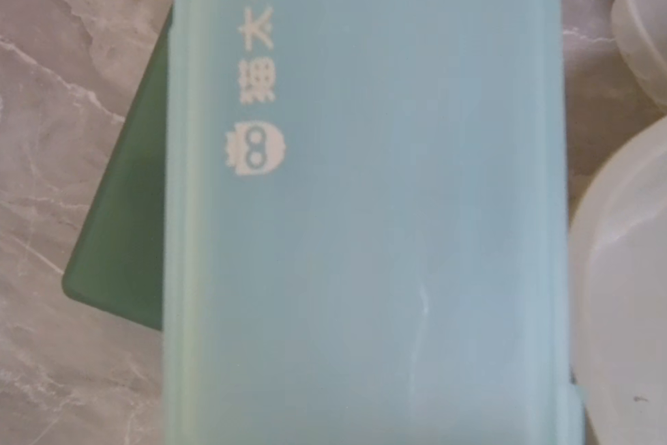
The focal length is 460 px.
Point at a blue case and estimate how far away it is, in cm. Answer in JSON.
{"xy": [375, 411], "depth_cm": 7.5}
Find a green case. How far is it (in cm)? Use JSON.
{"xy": [116, 261], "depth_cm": 17.9}
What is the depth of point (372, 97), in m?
0.08
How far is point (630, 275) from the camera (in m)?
0.19
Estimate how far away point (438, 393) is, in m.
0.07
